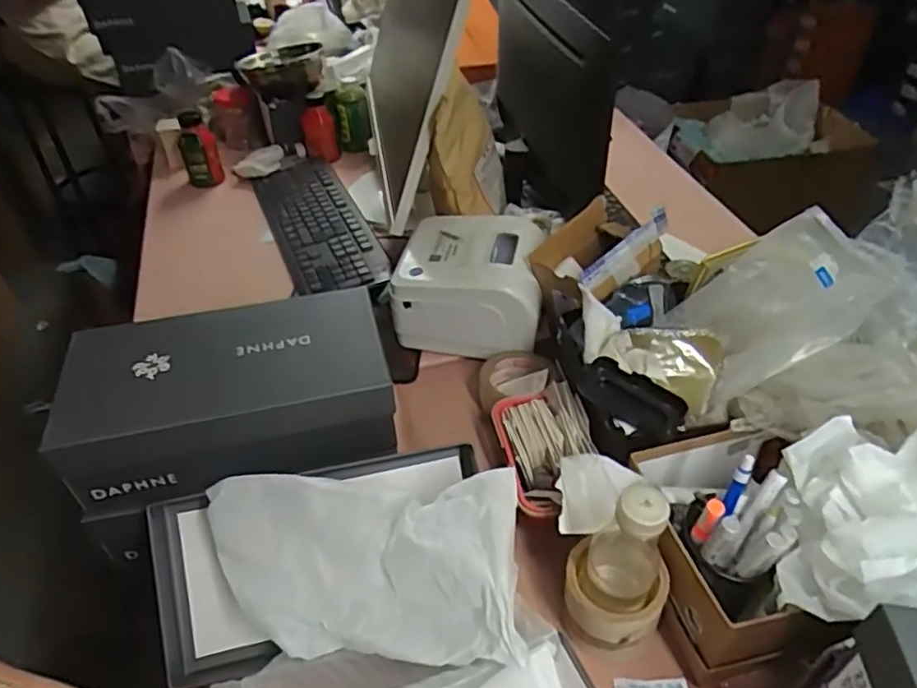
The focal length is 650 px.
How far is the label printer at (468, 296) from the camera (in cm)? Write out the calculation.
Edges: (390, 289), (540, 289)
Actual span ≈ 20.9 cm
Span in pixels = 540 - 390 = 150 px
Depth = focal length * actual span / span in pixels = 650 * 20.9 / 150 = 90.6 cm
